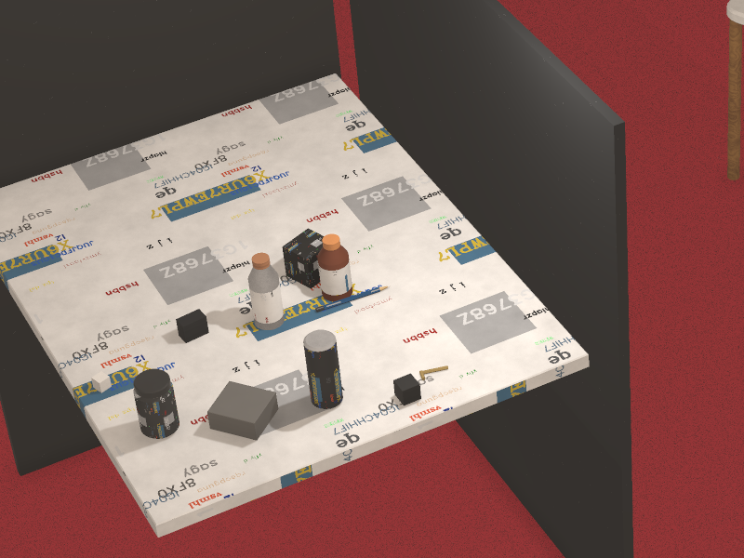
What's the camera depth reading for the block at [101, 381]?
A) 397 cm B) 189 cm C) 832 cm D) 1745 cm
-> A
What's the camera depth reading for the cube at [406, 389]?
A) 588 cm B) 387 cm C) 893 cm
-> B
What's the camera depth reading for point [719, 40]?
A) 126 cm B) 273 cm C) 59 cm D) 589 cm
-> D
